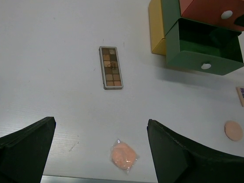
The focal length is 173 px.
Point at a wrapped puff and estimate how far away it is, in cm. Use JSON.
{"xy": [123, 156], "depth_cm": 40.3}
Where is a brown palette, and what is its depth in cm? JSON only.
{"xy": [111, 73], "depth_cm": 47.1}
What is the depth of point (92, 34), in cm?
50.6
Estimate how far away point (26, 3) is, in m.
0.487
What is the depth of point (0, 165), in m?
0.076
